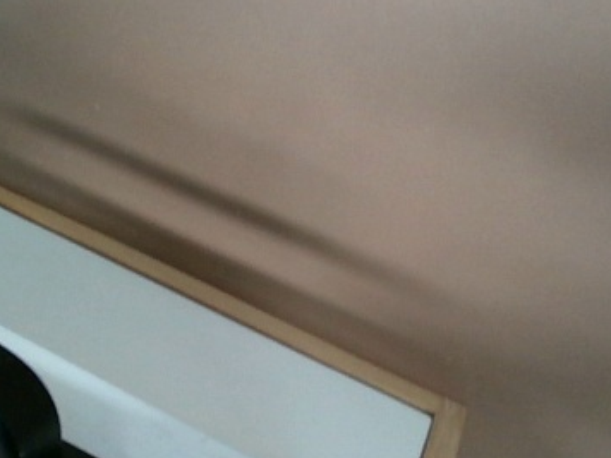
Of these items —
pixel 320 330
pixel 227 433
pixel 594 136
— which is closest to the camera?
pixel 594 136

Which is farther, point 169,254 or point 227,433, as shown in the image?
point 169,254

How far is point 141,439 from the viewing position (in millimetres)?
182

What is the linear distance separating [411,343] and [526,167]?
0.09 metres

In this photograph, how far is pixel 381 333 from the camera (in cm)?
27.0

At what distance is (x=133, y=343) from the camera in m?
0.25

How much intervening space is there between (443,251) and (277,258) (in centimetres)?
6.9

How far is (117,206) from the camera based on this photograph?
0.972 ft

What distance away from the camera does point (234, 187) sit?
26.8cm

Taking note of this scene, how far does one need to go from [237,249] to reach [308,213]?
39 millimetres

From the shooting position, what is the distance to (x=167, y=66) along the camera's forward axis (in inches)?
10.05

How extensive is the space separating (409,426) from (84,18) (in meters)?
0.20

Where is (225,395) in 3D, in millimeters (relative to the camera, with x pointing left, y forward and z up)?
(29, 243, -61)

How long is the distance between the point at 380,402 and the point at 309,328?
1.79 inches

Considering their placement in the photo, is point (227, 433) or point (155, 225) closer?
point (227, 433)

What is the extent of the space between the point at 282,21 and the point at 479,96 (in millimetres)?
72

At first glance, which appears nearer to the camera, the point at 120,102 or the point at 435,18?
the point at 435,18

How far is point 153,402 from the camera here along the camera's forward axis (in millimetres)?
233

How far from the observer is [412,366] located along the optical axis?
27.1 cm

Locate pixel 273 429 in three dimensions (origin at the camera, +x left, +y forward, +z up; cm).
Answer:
(1.1, 23.5, -7.2)

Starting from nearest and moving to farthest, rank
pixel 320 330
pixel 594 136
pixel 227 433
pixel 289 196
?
1. pixel 594 136
2. pixel 227 433
3. pixel 289 196
4. pixel 320 330

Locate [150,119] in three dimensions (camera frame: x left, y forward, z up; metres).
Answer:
(0.063, 0.269, 0.044)

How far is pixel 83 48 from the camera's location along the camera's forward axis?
0.27 m
